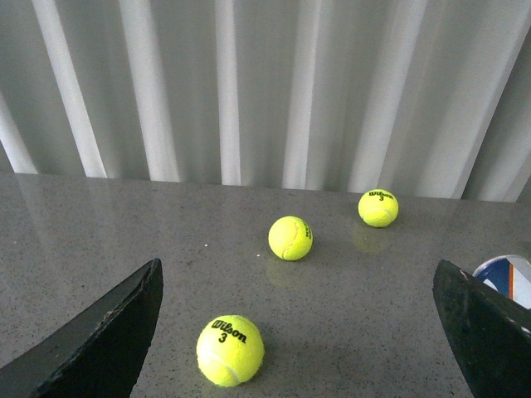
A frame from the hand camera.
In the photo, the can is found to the right of the gripper.
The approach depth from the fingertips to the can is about 16.9 centimeters.
